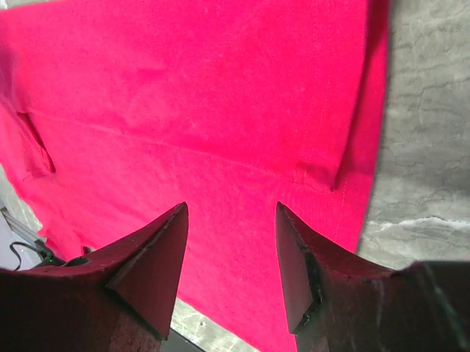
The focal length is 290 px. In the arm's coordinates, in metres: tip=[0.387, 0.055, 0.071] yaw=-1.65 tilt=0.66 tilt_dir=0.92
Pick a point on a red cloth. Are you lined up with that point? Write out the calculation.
Red cloth: pixel (230, 108)
Where the gripper would land, going straight down: (280, 166)
Gap right in the picture ≈ -0.040 m
Gap up in the picture ≈ 0.032 m
Picture right, in the arm's axes = (cos(yaw), sin(yaw)) = (cos(-1.65), sin(-1.65)) = (-0.079, -0.997)
Picture up, in the arm's axes = (-sin(yaw), cos(yaw)) = (0.997, -0.079)
Move = gap right × picture right + gap up × picture up = -0.040 × (-0.079, -0.997) + 0.032 × (0.997, -0.079) = (0.035, 0.037) m
New position = tip + move = (0.387, 0.055) + (0.035, 0.037) = (0.422, 0.092) m
Length of the move = √(0.035² + 0.037²) = 0.051 m
Lined up (within 0.02 m)? 0.051 ≥ 0.02, so no
